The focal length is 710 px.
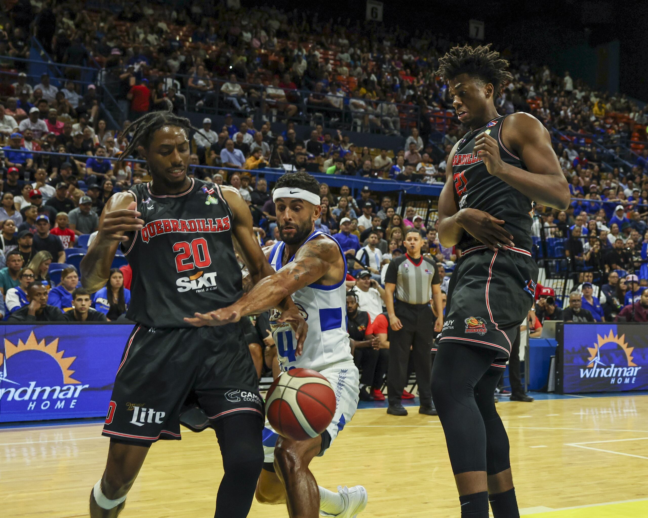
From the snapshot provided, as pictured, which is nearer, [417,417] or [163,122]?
[163,122]

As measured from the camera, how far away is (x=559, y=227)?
16484 millimetres

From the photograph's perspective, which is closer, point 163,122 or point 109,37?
point 163,122

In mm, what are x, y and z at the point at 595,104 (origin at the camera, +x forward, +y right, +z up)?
(27250, 10455, 5931)

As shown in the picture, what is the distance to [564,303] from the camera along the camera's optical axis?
15656mm

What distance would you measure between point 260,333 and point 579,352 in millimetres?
5626

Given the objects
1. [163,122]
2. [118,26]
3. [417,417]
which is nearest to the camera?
[163,122]

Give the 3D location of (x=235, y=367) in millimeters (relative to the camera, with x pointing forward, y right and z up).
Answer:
(3176, -396, -488)

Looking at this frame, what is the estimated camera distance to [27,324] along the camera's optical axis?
778cm

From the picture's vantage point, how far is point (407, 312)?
9.20m

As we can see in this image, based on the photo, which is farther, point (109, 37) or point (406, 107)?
point (406, 107)

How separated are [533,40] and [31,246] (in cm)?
2648

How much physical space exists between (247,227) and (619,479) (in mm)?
3958

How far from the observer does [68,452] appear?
648cm

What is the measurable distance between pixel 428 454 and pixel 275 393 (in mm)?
3724

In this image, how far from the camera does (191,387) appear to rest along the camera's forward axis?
3.15 metres

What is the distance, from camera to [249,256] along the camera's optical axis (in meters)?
3.38

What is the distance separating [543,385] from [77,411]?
7423 millimetres

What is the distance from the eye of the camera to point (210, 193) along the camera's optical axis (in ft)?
11.0

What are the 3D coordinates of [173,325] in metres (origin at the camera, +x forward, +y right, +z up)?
(3.13, -0.67, -0.29)

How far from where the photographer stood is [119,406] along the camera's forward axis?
3068mm

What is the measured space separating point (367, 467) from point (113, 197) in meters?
3.62

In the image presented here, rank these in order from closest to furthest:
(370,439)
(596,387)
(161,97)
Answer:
1. (370,439)
2. (596,387)
3. (161,97)
